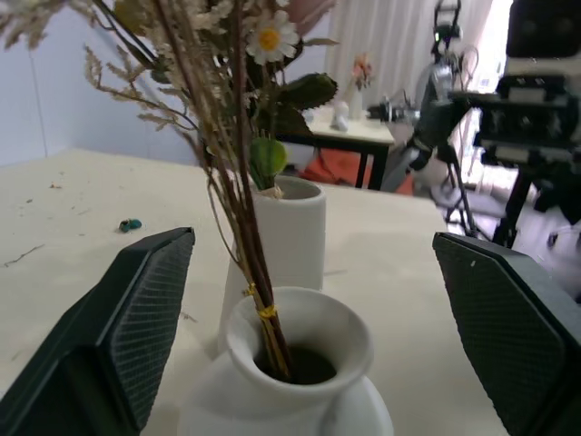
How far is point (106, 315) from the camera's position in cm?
6.1

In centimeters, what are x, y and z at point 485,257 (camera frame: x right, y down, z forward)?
(4.3, 0.8, 7.8)

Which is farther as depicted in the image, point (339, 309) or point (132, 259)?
point (339, 309)

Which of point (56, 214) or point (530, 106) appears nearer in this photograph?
point (530, 106)

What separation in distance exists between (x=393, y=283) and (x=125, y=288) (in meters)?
0.36

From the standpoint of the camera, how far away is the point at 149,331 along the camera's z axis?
7.1cm

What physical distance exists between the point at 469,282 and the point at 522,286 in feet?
0.06

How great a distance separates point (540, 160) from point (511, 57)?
0.06 metres

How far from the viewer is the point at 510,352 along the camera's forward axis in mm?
69

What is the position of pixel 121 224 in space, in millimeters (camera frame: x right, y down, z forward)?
(-207, 6, 440)

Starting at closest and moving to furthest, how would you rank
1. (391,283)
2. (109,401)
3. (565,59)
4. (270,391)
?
(109,401)
(270,391)
(565,59)
(391,283)

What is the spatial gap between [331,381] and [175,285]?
61 mm

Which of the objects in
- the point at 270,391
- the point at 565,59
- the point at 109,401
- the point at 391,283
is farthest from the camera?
the point at 391,283

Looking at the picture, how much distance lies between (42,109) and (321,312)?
28.31 inches

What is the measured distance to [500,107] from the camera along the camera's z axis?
21.6 cm

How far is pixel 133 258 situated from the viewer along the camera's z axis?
7.5 centimetres

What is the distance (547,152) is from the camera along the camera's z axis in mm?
210

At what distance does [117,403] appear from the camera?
62 mm

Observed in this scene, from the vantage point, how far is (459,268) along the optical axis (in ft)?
0.29

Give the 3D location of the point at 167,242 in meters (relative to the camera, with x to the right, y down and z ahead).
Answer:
(-0.029, 0.005, 0.085)

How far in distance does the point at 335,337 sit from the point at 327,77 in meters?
0.15

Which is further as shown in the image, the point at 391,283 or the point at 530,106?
the point at 391,283

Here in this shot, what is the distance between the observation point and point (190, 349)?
0.28 meters
